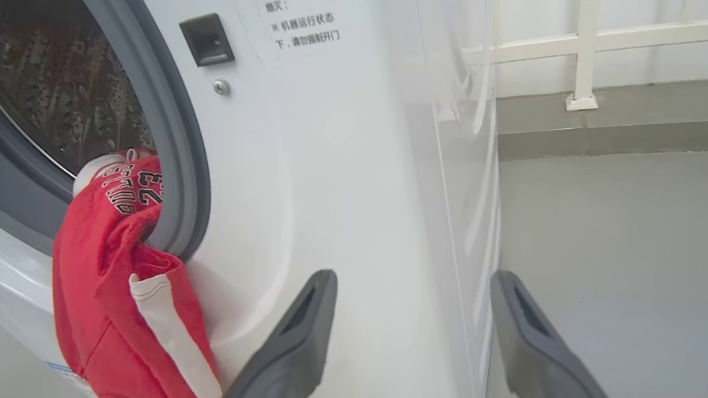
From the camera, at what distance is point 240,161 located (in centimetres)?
23.3

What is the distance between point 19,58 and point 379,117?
454 mm

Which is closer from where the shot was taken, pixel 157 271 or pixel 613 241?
pixel 157 271

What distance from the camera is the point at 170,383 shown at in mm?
324

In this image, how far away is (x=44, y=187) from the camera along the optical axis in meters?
0.405

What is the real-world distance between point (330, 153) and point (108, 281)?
21.0 cm

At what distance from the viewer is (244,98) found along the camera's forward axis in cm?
20.6

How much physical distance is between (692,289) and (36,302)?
806mm

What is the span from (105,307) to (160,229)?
2.77 inches

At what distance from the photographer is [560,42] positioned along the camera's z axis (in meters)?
0.807

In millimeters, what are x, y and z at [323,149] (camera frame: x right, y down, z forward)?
(-14, -22, 186)

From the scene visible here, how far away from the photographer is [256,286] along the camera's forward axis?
0.292 metres

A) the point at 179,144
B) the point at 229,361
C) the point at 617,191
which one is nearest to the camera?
the point at 179,144

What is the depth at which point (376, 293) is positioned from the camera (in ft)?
0.756

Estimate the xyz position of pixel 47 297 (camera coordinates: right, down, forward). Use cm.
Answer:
(-30.9, 10.0, 41.6)

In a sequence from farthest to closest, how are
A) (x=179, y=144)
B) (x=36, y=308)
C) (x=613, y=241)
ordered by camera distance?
(x=613, y=241), (x=36, y=308), (x=179, y=144)

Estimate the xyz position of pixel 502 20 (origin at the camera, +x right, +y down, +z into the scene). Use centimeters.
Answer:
(33.6, -40.4, 85.9)

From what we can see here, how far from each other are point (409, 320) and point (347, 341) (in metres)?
0.058

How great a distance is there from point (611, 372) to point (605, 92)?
0.748 meters

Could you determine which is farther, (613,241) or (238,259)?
(613,241)

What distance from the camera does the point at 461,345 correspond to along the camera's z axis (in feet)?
0.935

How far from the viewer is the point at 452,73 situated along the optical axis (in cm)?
25.0

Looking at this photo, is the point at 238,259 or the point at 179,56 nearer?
the point at 179,56
